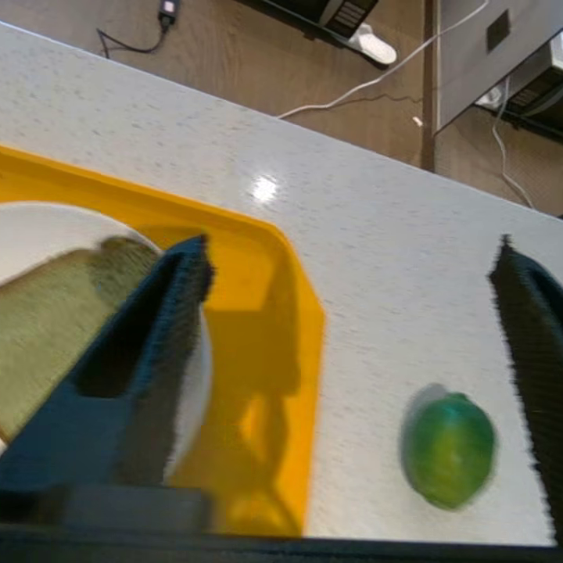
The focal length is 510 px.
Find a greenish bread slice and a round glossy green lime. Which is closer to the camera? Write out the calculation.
Greenish bread slice: at (28, 337), depth ≈ 28.8 cm
Round glossy green lime: at (449, 449), depth ≈ 37.1 cm
Depths: 28.8 < 37.1
Closer to the camera: greenish bread slice
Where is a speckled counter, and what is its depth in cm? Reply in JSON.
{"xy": [387, 258], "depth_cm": 45.2}
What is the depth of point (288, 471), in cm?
33.7
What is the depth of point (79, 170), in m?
0.338
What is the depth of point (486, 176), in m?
1.850
